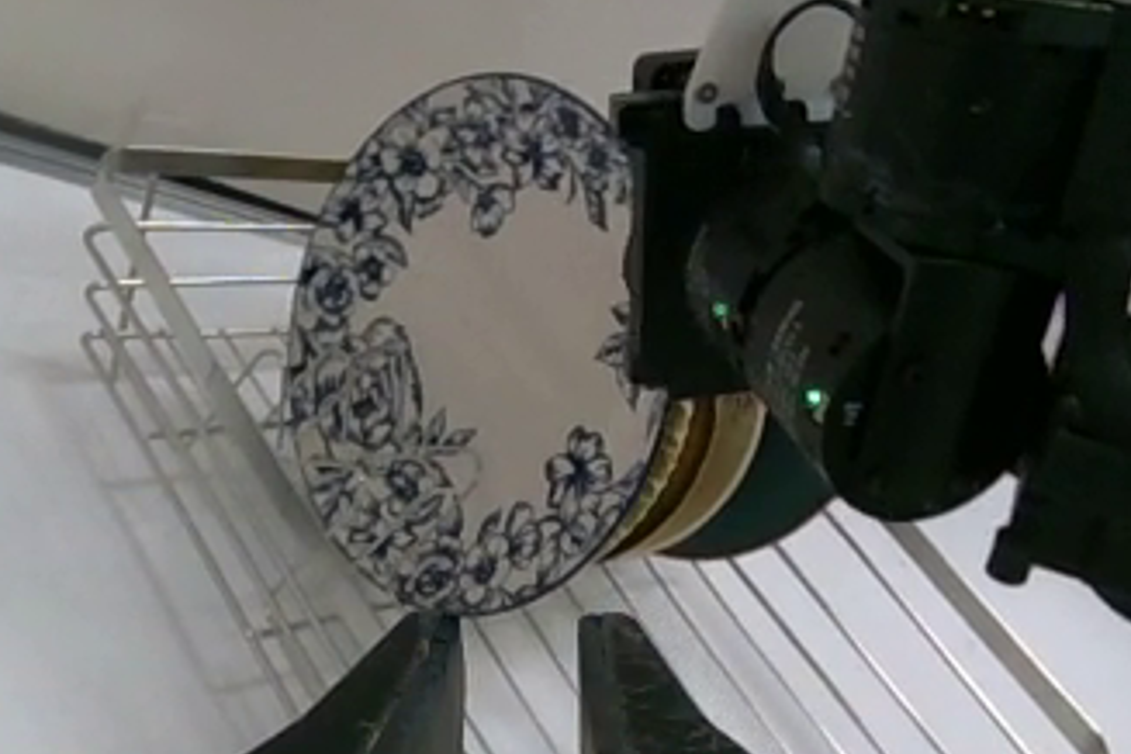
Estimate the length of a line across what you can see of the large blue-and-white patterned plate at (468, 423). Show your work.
Physical size ≈ 22.1 cm
Edge pixels: (430, 92), (497, 610)
Size in the image = √((497 − 430)² + (610 − 92)²) = 522 px
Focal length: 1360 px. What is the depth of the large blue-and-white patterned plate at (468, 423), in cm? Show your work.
Depth = focal length × physical size / size in the image = 1360 × 22.1 / 522 = 57.6 cm
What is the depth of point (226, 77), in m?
0.72
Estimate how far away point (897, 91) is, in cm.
27.2
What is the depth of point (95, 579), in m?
0.53
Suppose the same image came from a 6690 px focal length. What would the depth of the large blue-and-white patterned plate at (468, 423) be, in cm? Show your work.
Depth = focal length × physical size / size in the image = 6690 × 22.1 / 522 = 283.2 cm
